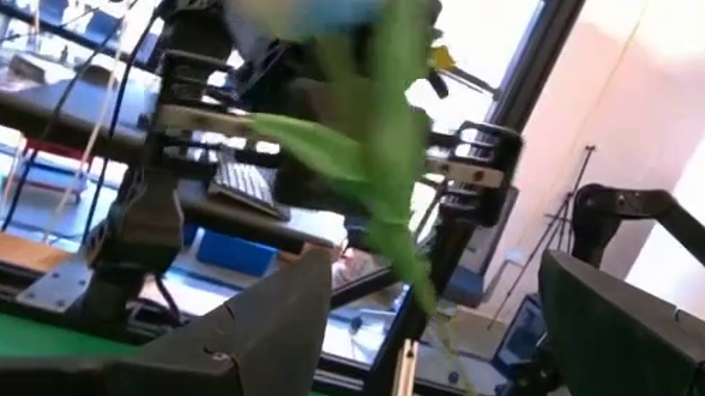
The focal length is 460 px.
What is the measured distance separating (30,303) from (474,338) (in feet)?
10.480

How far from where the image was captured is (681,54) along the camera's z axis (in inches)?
127.31

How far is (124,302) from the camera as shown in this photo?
1.868 ft

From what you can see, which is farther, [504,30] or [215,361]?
[504,30]

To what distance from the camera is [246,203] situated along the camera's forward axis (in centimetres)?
97.8

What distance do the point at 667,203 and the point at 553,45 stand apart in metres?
0.277

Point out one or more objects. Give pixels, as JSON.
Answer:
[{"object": "blurred stem", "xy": [399, 200]}]

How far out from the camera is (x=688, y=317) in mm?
64

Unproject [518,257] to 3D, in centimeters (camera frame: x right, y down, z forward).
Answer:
(135.1, 48.2, 361.6)

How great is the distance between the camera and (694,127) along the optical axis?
334.2cm

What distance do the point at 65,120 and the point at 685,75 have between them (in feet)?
13.143

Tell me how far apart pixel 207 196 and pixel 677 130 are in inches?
148.99

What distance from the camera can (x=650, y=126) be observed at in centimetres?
337.8

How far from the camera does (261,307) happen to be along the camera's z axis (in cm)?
7.8

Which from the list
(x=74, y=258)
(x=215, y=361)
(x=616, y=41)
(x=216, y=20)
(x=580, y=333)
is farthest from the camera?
(x=616, y=41)

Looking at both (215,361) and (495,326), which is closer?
(215,361)

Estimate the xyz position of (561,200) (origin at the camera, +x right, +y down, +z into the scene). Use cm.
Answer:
(168.2, 2.3, 352.2)

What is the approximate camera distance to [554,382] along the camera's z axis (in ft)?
2.165
